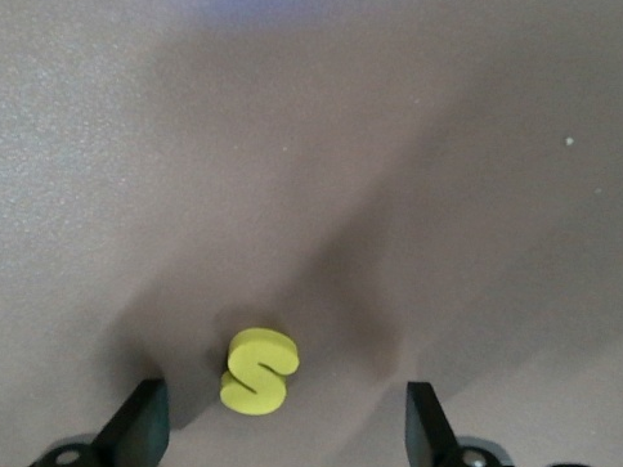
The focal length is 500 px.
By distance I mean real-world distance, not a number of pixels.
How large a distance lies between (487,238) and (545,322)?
36 mm

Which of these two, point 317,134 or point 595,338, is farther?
point 595,338

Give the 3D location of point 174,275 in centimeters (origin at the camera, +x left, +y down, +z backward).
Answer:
(3.8, 1.2, -14.2)

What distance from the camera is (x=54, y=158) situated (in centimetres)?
12.9

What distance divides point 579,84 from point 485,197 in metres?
0.04

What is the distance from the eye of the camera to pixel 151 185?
0.438ft

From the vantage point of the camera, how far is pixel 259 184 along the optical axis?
136 millimetres

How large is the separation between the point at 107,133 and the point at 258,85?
0.04 meters

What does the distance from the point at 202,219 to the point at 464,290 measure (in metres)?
0.08

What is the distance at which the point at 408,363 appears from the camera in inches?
6.15

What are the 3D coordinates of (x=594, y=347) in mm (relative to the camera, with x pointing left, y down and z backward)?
(-92, 37, -160)

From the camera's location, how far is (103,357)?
0.15m

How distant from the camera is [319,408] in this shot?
0.16 metres

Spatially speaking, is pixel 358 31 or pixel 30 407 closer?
pixel 358 31

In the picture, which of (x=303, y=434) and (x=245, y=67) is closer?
(x=245, y=67)

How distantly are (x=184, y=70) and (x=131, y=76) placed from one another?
1.3 cm

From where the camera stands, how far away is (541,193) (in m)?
0.14

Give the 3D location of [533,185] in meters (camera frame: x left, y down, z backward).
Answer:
(-0.065, -0.014, -0.142)

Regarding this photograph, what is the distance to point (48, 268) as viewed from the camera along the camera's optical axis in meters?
0.14

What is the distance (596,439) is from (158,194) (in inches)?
6.56

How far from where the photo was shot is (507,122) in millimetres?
136
